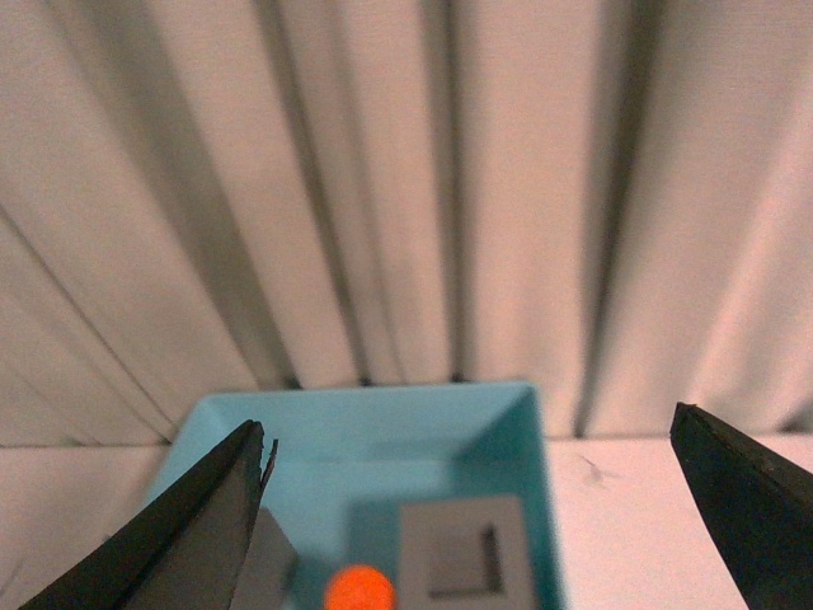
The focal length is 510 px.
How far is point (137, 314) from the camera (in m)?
0.419
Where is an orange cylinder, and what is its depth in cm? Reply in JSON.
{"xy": [360, 590], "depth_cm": 33.2}
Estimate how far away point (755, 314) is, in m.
0.378
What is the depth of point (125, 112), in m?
0.328
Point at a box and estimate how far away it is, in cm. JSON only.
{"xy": [418, 426], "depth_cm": 46.7}
